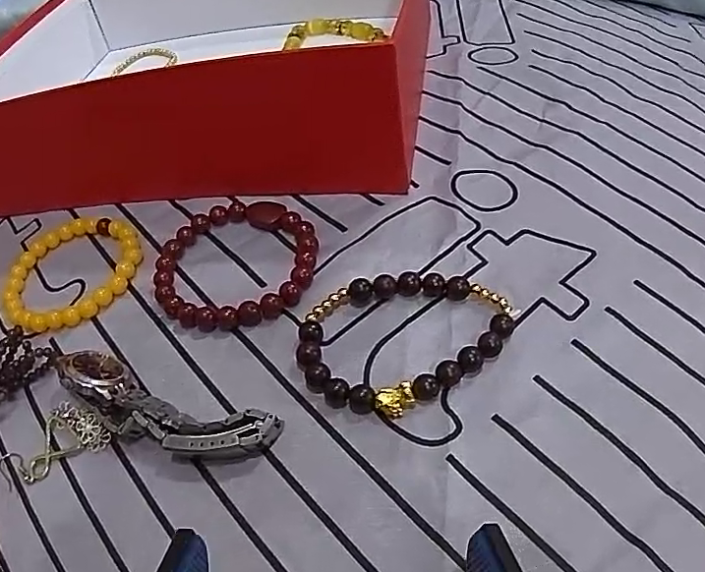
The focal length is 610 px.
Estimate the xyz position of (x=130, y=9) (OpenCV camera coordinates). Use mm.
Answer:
(-147, -196, 370)

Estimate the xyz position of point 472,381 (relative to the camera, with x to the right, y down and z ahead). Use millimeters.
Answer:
(36, 28, 181)

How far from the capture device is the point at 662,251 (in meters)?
0.205

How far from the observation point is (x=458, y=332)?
0.193m

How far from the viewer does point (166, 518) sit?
0.538ft

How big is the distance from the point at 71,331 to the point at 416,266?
0.132 metres

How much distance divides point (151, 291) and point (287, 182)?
0.069 metres

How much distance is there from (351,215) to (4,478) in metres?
0.160

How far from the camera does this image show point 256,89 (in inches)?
8.24

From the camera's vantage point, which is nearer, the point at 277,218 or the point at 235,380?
the point at 235,380

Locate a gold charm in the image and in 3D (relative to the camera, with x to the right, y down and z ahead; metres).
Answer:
(393,401), at (0.012, 0.034, 0.176)

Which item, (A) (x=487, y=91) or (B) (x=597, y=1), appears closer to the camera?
(A) (x=487, y=91)

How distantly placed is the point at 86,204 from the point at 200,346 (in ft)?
0.371

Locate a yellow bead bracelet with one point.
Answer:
(337, 27)

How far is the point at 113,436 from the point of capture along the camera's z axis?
0.185m

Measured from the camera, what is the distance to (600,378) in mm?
175

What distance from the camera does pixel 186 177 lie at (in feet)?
0.809

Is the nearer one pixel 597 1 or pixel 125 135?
pixel 125 135

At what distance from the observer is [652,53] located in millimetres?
305

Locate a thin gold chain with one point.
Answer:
[142,55]
